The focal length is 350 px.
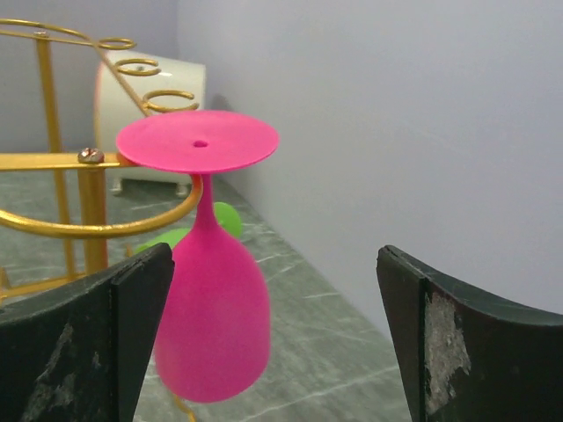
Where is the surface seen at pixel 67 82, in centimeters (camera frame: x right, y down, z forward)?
(-48.2, -27.6, 74.6)

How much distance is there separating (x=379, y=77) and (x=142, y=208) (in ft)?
1.581

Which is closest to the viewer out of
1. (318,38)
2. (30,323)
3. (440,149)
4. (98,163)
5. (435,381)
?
(30,323)

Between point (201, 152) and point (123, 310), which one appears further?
point (201, 152)

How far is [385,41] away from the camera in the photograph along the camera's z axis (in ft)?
1.394

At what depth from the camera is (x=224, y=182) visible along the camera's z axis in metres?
0.805

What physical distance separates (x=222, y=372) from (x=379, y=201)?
337mm

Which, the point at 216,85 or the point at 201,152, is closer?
the point at 201,152

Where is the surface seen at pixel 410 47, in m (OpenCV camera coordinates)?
(0.143, -0.188, 0.402)

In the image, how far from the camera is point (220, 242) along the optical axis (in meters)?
0.202

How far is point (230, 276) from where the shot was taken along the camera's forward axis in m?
0.204

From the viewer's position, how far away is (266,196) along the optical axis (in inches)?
27.33

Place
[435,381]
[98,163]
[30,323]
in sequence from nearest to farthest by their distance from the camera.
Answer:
[30,323], [435,381], [98,163]

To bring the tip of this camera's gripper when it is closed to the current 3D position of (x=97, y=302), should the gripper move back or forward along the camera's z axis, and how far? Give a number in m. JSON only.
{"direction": "back", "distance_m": 0.062}

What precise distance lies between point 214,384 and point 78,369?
0.152 meters

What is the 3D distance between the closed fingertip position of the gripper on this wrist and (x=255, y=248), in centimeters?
48.7

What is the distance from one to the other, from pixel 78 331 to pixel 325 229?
0.511 metres

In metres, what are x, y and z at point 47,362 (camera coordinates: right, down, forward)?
(-0.049, 0.031, 0.069)

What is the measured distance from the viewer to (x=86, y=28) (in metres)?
0.717

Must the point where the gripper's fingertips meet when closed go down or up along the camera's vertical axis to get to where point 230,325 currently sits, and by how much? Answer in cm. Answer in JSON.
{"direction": "down", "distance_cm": 5.3}

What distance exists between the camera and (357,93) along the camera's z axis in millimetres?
474

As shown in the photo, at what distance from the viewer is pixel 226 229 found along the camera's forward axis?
604 millimetres

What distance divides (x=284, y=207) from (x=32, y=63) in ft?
1.937

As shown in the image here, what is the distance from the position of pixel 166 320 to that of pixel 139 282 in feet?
0.322

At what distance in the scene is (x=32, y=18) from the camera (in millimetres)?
660

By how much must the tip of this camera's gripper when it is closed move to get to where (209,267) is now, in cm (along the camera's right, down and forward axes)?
(-4.2, 1.7, 4.8)

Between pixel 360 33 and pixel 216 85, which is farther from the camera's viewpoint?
pixel 216 85
